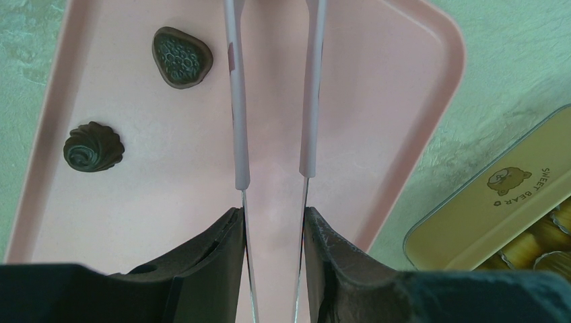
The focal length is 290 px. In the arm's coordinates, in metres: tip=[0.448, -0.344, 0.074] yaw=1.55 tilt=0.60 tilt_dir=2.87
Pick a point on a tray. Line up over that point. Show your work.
Tray: at (104, 219)
Where the gripper would land: (265, 182)
Gap right in the picture ≈ -0.105 m
Gap up in the picture ≈ -0.021 m
Picture right, in the arm's axes = (cos(yaw), sin(yaw)) = (cos(1.55), sin(1.55)) = (0.021, 1.000)
Picture up, in the arm's axes = (-sin(yaw), cos(yaw)) = (-1.000, 0.021)
Move = gap right × picture right + gap up × picture up = -0.105 × (0.021, 1.000) + (-0.021) × (-1.000, 0.021) = (0.019, -0.105) m
New position = tip + move = (0.448, -0.344) + (0.019, -0.105) = (0.467, -0.449) m
Distance to move = √(0.019² + (-0.105)²) = 0.107 m
Already lined up (within 0.02 m)? 0.107 ≥ 0.02, so no
